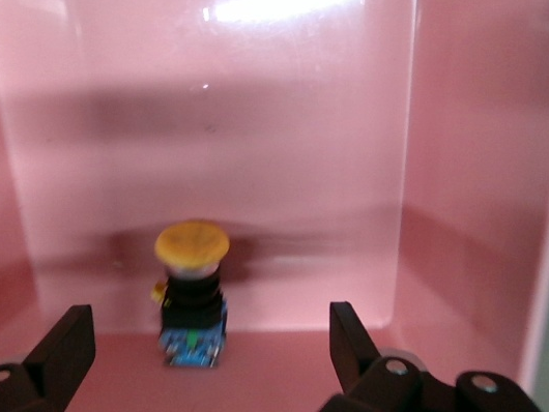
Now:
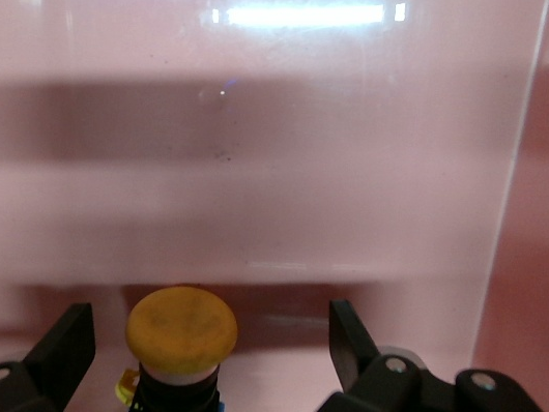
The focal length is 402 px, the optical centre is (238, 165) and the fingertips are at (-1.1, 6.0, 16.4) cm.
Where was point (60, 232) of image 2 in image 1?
[105, 193]
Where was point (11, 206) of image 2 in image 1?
[70, 177]
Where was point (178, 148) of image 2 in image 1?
[180, 126]
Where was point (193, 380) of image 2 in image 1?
[201, 276]
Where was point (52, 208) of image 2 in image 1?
[98, 177]
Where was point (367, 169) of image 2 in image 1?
[308, 131]
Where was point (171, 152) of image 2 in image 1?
[176, 129]
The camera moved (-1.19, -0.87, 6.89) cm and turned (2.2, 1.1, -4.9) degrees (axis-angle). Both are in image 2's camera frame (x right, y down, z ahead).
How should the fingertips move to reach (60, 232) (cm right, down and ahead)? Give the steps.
Same point in image 1: (105, 193)
Lens distortion: small
Without the rotation = (105, 193) rotated by (-2.2, -1.1, 4.9) degrees = (93, 197)
Disparity in y = 197 − 232 = -35 px
Pixels from centre = 197 − 165 = 32 px
Depth = (focal length × move down − pixels from centre × move ahead) ÷ disparity = (402 × (-0.87) − 32 × 6.89) ÷ (-35) = (-349.74 − 220.48) ÷ (-35) = -570.22 ÷ (-35) = 16.3 cm
Right of the camera = (x − centre x) × depth ÷ focal length = (60 − 238) × 16.3 ÷ 402 = -7.2 cm
Down from the camera = (y − centre y) × depth ÷ focal length = (232 − 165) × 16.3 ÷ 402 = 2.7 cm
Offset = (right, down, depth) − fingertips = (-7.2, 2.7, 16.3) − (-1.1, 6.0, 16.4) = (-6.1, -3.3, -0.1) cm
Between the fingers? no
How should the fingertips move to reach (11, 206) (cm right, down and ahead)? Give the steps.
Same point in image 1: (70, 177)
Lens distortion: small
Without the rotation = (70, 177) rotated by (-2.2, -1.1, 4.9) degrees = (60, 178)
Disparity in x = 60 − 11 = 49 px
Pixels from centre = 60 − 238 = -178 px
Depth = (focal length × move right − pixels from centre × move ahead) ÷ disparity = (402 × (-1.19) − (-178) × 6.89) ÷ 49 = (-478.38 − (-1226.42)) ÷ 49 = 748.04 ÷ 49 = 15.3 cm
Right of the camera = (x − centre x) × depth ÷ focal length = (11 − 238) × 15.3 ÷ 402 = -8.6 cm
Down from the camera = (y − centre y) × depth ÷ focal length = (206 − 165) × 15.3 ÷ 402 = 1.6 cm
Offset = (right, down, depth) − fingertips = (-8.6, 1.6, 15.3) − (-1.1, 6.0, 16.4) = (-7.5, -4.4, -1.1) cm
Between the fingers? no
